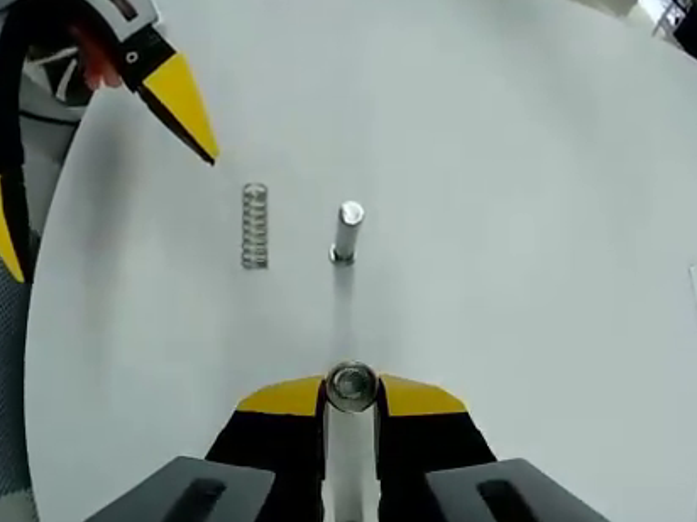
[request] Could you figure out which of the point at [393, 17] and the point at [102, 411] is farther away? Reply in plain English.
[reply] Of the point at [393, 17] and the point at [102, 411], the more remote from the camera is the point at [393, 17].
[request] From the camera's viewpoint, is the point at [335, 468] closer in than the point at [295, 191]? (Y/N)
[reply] Y
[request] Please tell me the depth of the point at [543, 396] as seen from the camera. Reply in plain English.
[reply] The point at [543, 396] has a depth from the camera of 19.2 cm.
